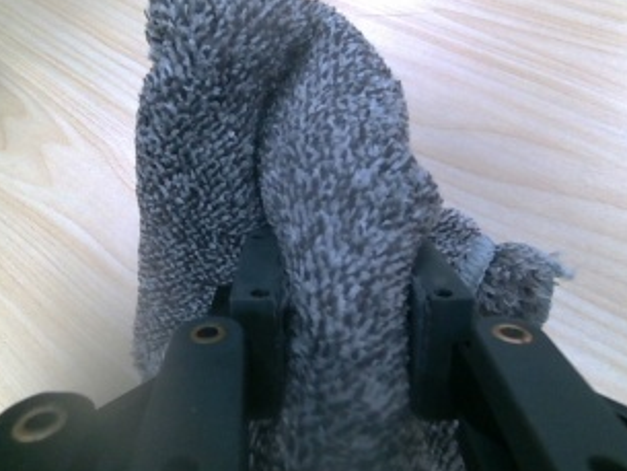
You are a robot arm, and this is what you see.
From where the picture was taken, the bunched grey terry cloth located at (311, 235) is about 8.2cm away.
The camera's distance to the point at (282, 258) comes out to 8.7cm.
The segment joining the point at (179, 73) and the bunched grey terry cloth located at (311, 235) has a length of 4.2cm.
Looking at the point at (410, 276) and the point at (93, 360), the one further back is the point at (93, 360).
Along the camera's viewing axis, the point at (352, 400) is 7.8cm out.
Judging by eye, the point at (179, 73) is 8.8cm from the camera.
